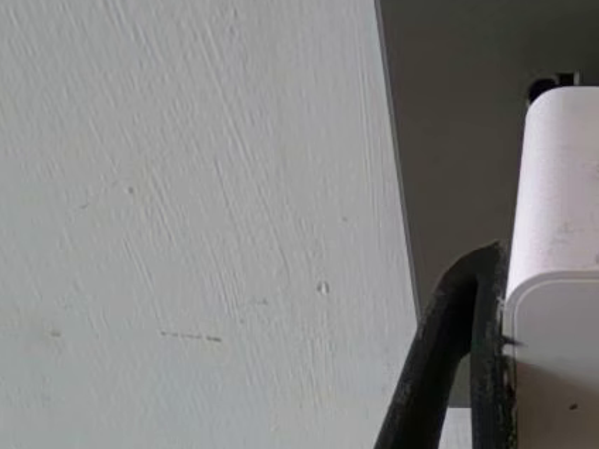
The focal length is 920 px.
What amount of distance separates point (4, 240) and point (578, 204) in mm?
122

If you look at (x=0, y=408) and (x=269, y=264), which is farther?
(x=0, y=408)

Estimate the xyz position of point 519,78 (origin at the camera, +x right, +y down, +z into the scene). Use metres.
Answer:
(0.032, -0.022, 0.134)

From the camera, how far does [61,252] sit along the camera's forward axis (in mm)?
189

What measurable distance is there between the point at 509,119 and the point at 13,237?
10.0 centimetres

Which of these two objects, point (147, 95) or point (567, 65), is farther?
point (147, 95)

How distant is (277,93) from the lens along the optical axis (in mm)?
159

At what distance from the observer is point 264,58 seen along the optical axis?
156mm

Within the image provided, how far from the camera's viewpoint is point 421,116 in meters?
0.142

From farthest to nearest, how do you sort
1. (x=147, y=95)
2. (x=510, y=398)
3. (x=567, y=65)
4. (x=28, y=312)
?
(x=28, y=312) → (x=147, y=95) → (x=567, y=65) → (x=510, y=398)

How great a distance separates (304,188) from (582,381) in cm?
7.8

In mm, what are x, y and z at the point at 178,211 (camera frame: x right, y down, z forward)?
(-20, -2, 177)

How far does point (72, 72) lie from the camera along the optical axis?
16.8cm

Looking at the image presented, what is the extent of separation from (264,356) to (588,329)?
0.103m

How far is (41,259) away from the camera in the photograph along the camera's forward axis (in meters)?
0.191

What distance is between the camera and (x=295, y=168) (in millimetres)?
165

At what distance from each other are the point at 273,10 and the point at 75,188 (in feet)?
0.174

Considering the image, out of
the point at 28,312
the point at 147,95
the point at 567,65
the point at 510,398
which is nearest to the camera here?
the point at 510,398

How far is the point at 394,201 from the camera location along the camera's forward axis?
0.534ft

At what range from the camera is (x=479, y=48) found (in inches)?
5.27

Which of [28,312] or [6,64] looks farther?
[28,312]

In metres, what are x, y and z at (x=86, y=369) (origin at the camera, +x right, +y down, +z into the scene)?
(-0.042, 0.031, 0.205)

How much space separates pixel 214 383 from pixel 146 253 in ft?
0.106
